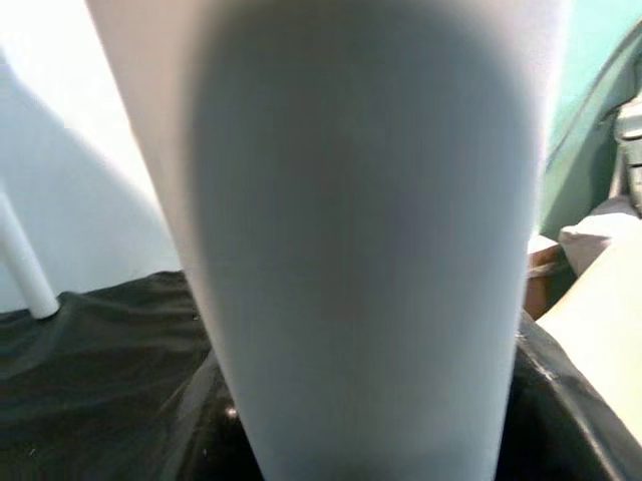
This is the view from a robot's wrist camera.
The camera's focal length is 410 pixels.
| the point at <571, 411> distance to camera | 0.059 m |
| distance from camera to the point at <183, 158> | 0.050 m |
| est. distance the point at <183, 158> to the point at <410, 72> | 0.029 m |
